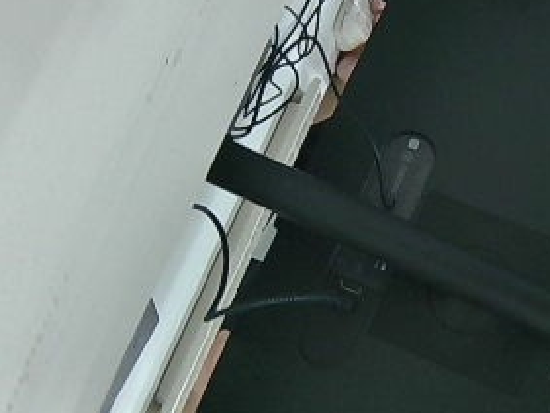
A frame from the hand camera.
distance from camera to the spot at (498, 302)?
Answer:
59.6 centimetres
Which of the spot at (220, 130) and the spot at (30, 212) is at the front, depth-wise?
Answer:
the spot at (30, 212)
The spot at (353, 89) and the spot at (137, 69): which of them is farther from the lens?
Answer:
the spot at (353, 89)
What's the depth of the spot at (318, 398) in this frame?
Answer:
67.4 centimetres
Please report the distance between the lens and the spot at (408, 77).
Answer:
72.6 centimetres
